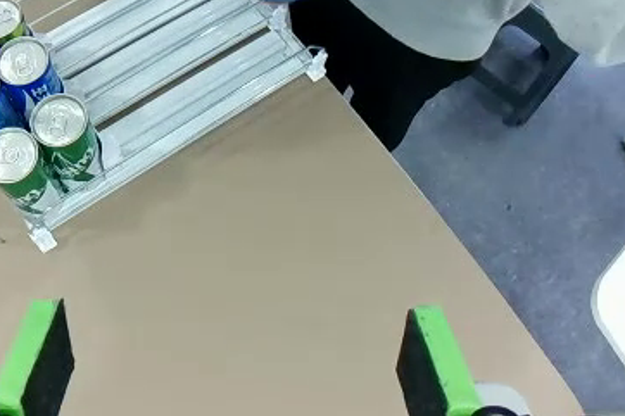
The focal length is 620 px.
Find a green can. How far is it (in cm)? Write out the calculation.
Location: (63, 128)
Endpoints: (43, 149), (94, 127)
Size in pixels = sqrt((94 - 43)**2 + (149 - 127)**2) = 56 px
Real size ~ 4.9 cm
Depth = focal length * real size / size in pixels = 620 * 4.9 / 56 = 54.2 cm
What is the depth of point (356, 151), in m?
0.694
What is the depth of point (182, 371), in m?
0.596
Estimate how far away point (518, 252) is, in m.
1.588
